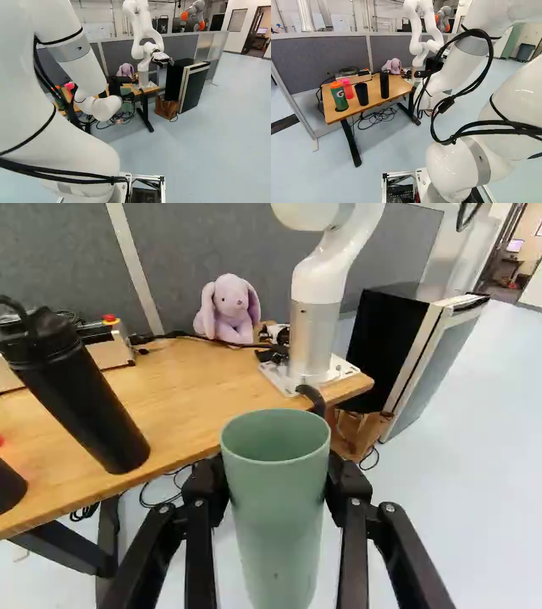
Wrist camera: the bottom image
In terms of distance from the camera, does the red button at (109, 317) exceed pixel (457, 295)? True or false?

false

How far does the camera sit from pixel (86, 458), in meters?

0.360 meters

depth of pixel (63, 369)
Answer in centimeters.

21.8 centimeters

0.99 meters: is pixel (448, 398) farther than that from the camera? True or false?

true

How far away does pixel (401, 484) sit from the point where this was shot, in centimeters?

109.7 centimeters

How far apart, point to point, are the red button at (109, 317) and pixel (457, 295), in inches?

57.7 inches

